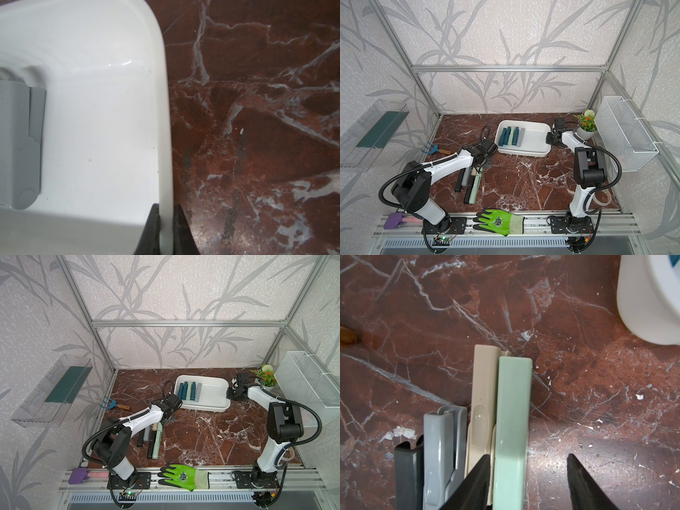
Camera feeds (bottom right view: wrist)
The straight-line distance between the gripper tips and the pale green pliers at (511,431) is 1 in.
